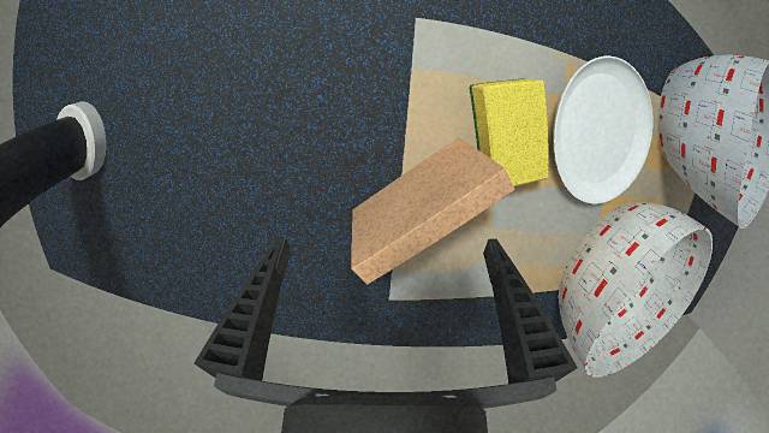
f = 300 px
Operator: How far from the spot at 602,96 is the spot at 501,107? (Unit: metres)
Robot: 0.147 metres
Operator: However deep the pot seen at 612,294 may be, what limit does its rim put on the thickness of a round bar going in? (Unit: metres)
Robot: 0.246 metres
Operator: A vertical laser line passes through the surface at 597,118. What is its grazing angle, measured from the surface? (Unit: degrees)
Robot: 90°
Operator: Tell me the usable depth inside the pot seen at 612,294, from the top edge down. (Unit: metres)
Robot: 0.109 metres
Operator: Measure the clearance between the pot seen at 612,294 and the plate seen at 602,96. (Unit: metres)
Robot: 0.027 metres
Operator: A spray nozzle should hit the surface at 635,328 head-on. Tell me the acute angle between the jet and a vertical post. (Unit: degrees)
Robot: 84°
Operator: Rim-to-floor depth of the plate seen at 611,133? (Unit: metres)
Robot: 0.015 metres
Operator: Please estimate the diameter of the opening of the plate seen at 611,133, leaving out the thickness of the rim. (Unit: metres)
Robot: 0.161 metres
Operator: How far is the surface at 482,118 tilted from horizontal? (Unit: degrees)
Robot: 89°
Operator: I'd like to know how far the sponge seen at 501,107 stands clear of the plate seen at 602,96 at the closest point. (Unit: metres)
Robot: 0.016 metres
